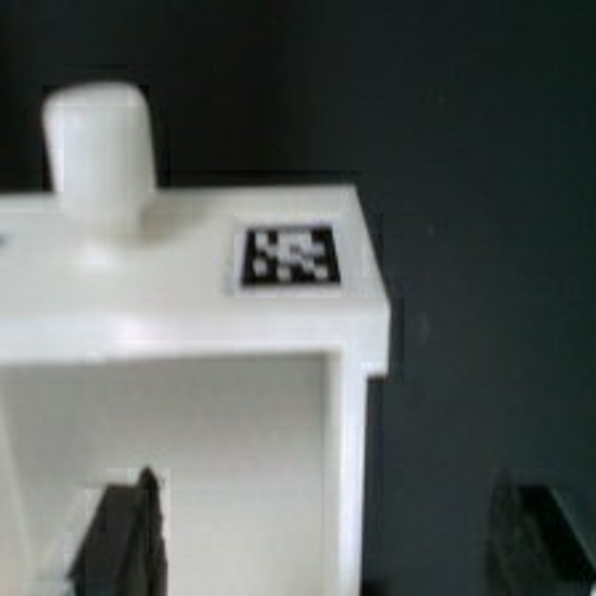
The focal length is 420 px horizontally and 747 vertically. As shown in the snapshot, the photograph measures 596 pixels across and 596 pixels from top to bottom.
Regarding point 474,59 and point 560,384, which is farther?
point 560,384

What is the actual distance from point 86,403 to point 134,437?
14 mm

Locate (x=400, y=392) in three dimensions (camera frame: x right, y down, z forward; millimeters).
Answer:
(44, 25, 187)

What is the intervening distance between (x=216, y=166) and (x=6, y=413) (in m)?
0.079

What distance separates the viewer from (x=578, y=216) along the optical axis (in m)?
0.169

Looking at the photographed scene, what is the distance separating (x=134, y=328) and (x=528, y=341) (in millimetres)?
168

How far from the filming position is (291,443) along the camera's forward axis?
127mm

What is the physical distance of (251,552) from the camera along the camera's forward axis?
0.137 meters

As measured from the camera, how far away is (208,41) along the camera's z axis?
0.146m

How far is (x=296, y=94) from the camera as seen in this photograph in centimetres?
15.2

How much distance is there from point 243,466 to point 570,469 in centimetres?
16.6

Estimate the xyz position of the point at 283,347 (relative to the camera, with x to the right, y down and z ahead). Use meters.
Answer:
(-0.003, 0.005, 0.074)

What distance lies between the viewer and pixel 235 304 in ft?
0.249

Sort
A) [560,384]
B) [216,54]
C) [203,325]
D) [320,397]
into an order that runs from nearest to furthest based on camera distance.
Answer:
1. [203,325]
2. [320,397]
3. [216,54]
4. [560,384]

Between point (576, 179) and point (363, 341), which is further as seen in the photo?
point (576, 179)

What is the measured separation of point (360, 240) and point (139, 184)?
47 mm

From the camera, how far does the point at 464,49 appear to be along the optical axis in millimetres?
150

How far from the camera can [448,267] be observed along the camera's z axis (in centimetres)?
17.2

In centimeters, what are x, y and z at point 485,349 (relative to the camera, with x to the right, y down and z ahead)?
(8.0, 1.4, 18.3)

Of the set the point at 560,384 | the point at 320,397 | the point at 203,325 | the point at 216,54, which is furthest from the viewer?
the point at 560,384

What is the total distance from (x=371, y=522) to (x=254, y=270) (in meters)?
0.145

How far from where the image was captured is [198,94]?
0.494ft

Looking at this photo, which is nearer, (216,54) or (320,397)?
(320,397)
